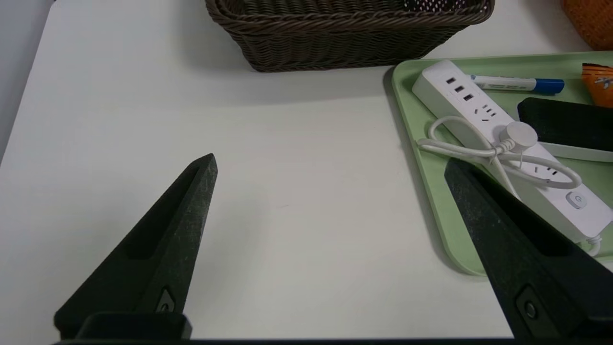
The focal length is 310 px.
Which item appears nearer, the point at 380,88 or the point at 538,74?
the point at 380,88

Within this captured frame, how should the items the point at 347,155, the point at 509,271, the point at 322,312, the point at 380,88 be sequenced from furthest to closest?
1. the point at 380,88
2. the point at 347,155
3. the point at 322,312
4. the point at 509,271

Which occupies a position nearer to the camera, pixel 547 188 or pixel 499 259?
pixel 499 259

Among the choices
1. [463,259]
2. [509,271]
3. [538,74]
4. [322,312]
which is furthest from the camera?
[538,74]

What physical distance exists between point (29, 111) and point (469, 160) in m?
0.47

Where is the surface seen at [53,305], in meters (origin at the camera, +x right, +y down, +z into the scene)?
(-0.208, 0.108, 0.252)

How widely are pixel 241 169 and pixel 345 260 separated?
0.14 meters

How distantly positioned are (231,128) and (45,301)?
22.3 cm

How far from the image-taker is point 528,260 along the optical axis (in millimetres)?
77

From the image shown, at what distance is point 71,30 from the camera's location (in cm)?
38.8

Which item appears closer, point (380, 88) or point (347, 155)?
point (347, 155)

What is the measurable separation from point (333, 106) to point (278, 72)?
0.08 meters

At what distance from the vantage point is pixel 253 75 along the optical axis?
1.234 feet

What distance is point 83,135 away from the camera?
12.73 inches

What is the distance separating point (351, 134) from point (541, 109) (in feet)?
0.70

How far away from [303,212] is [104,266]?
237 millimetres

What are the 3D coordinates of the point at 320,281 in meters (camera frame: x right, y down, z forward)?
(0.013, 0.096, 0.277)

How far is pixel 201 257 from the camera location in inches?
10.95

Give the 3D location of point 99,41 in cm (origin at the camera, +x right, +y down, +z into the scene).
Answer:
(-25.9, -16.6, 38.3)

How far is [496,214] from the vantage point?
0.09 metres

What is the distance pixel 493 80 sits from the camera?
1.237 feet

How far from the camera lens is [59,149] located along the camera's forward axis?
1.031 feet

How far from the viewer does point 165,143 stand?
0.33m
